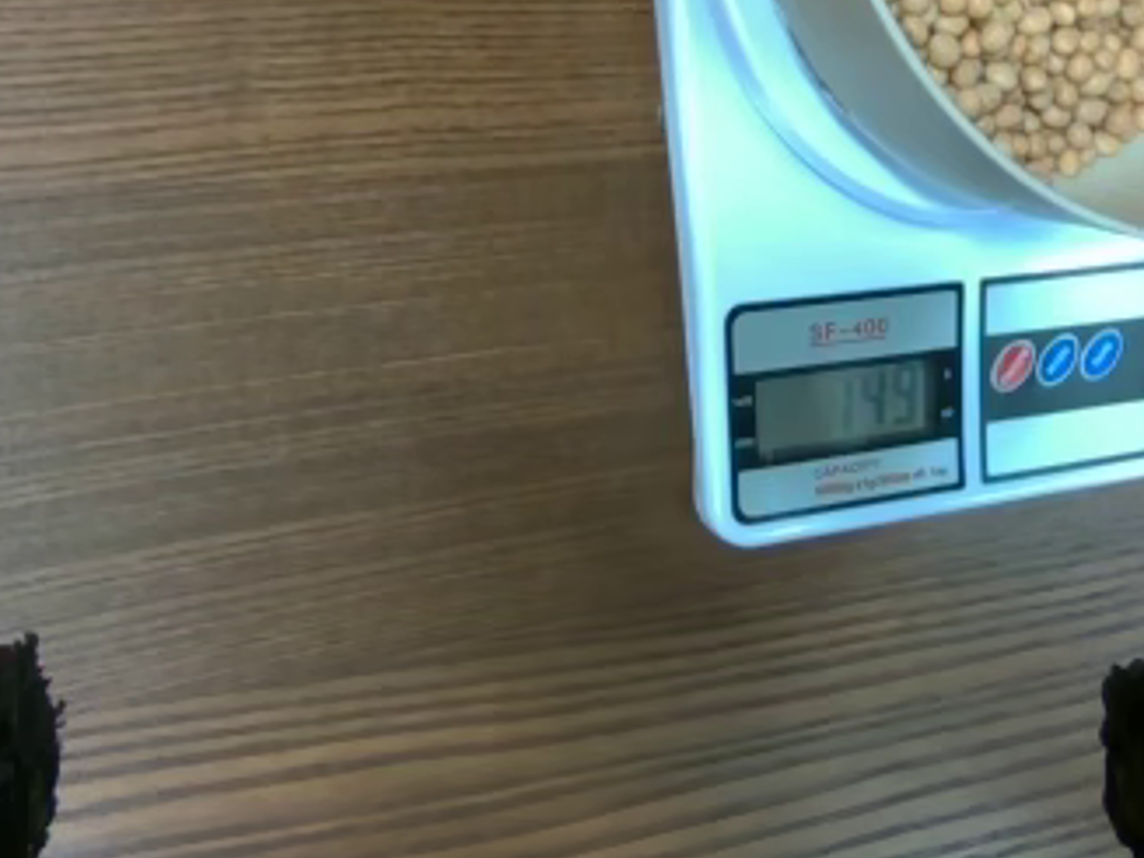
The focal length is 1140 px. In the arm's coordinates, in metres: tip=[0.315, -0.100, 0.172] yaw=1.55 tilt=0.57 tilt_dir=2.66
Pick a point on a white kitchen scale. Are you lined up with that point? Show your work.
White kitchen scale: pixel (935, 341)
Where the gripper would land: (392, 487)
Gap right in the picture ~ 0.136 m
Gap up in the picture ~ 0.038 m
Picture right, in the arm's axes = (cos(yaw), sin(yaw)) = (cos(1.55), sin(1.55)) = (0.021, 1.000)
Picture up, in the arm's axes = (-sin(yaw), cos(yaw)) = (-1.000, 0.021)
Move = gap right * picture right + gap up * picture up = 0.136 * (0.021, 1.000) + 0.038 * (-1.000, 0.021) = (-0.035, 0.137) m
Goal = tip + move = (0.315, -0.100) + (-0.035, 0.137) = (0.280, 0.037) m
Distance to move = sqrt((-0.035)**2 + 0.137**2) = 0.141 m
Lined up (within 0.02 m)? 0.141 >= 0.02, so no
